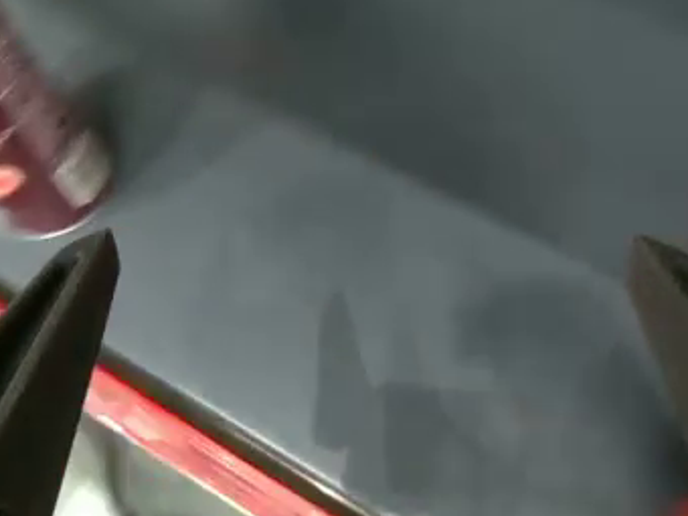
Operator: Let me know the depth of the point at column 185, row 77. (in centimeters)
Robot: About 35.1 centimeters
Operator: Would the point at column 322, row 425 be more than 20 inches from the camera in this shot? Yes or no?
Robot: No
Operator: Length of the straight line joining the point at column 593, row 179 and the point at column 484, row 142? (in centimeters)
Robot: About 5.6 centimeters
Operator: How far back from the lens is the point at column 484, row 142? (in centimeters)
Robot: About 33.9 centimeters
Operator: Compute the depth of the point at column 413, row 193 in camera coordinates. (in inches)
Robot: About 12.9 inches
